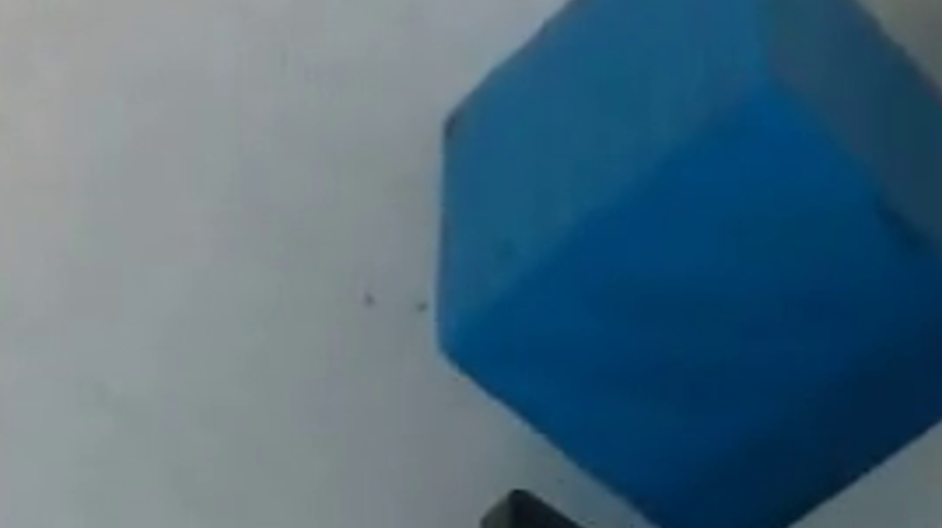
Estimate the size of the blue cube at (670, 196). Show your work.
Actual size ≈ 6.5 cm
Opposite edges: (533, 44), (896, 447)
Size in pixels = sqrt((896 - 533)^2 + (447 - 44)^2) = 542 px
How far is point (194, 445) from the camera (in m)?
0.310
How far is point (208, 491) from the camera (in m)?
0.316
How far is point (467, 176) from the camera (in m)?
0.250
